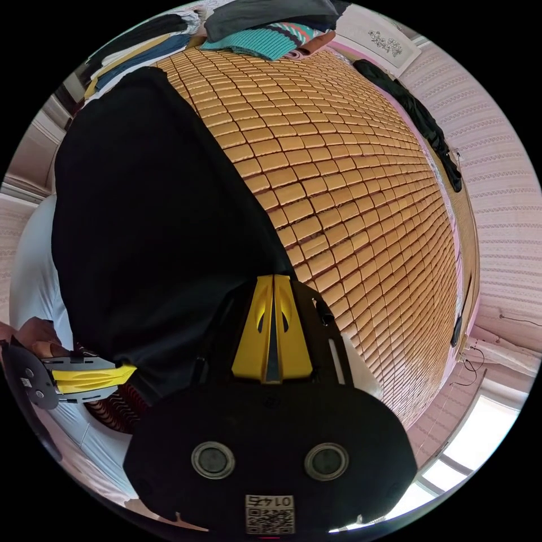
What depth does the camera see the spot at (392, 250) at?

It's roughly 259 millimetres from the lens.

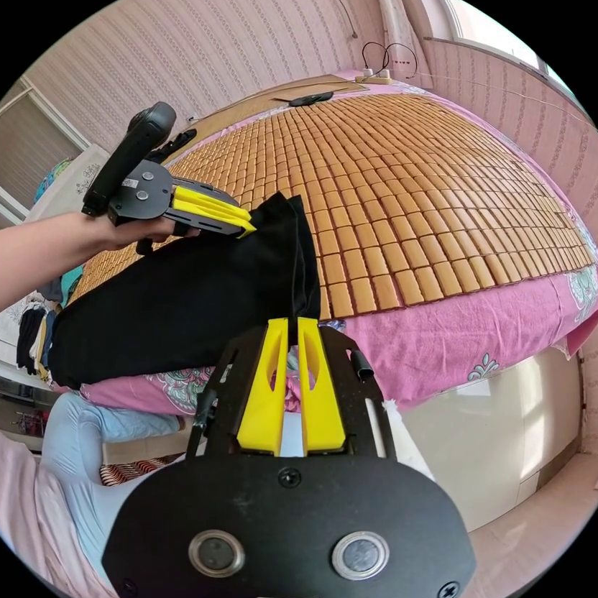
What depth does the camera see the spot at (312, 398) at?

It's roughly 69 millimetres from the lens.

